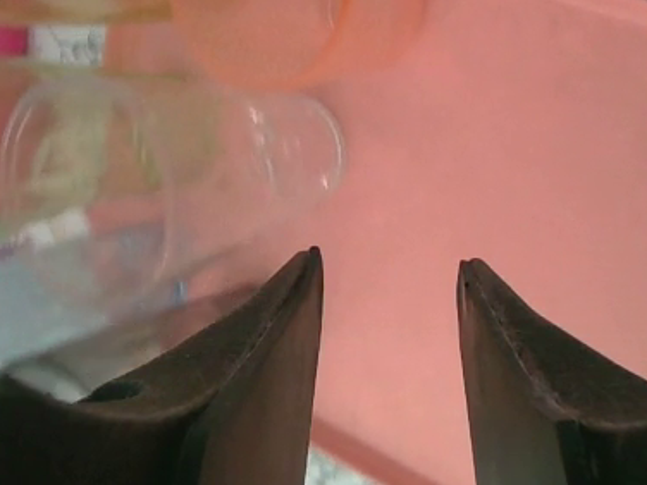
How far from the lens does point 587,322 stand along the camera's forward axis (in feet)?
0.99

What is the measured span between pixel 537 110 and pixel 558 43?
0.100 ft

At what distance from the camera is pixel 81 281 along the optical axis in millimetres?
299

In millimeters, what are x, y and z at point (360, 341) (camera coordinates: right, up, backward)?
(21, -52, -366)

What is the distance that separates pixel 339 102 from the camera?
34.0 centimetres

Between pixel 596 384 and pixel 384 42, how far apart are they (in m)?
0.22

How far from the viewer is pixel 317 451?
39.3 centimetres

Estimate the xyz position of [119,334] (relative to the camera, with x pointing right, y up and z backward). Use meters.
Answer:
(-0.086, -0.038, -0.303)

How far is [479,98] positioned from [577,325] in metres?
0.11

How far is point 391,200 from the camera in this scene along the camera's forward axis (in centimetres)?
33.8

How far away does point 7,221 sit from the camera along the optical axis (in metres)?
0.29

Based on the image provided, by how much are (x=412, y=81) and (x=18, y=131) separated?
0.556 ft

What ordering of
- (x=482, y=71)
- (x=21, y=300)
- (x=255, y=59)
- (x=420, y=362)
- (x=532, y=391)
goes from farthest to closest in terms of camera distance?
(x=420, y=362) > (x=21, y=300) > (x=482, y=71) > (x=255, y=59) > (x=532, y=391)

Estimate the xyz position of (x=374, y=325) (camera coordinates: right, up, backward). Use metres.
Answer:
(0.028, -0.043, -0.360)

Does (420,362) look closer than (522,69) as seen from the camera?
No

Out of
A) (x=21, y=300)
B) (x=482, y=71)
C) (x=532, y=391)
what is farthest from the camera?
(x=21, y=300)

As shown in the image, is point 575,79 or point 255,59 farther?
point 575,79

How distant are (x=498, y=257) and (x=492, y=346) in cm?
22.7

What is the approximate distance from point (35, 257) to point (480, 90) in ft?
0.70

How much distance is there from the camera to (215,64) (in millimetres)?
247

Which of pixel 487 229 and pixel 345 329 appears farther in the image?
pixel 345 329

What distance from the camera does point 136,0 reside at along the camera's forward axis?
0.30 meters

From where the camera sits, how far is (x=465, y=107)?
0.31 m
